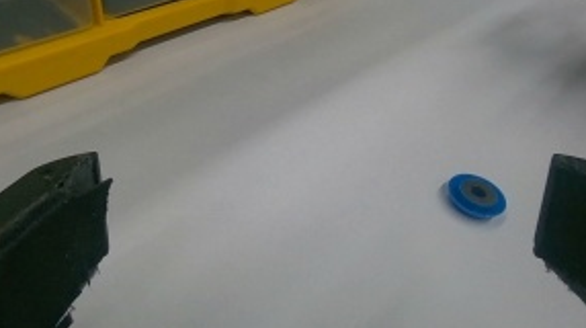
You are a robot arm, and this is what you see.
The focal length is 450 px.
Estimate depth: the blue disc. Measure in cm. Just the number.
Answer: 22.6
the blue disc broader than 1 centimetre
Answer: yes
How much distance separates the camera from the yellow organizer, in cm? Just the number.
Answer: 26.5
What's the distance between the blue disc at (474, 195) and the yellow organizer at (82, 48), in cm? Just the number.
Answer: 23.6
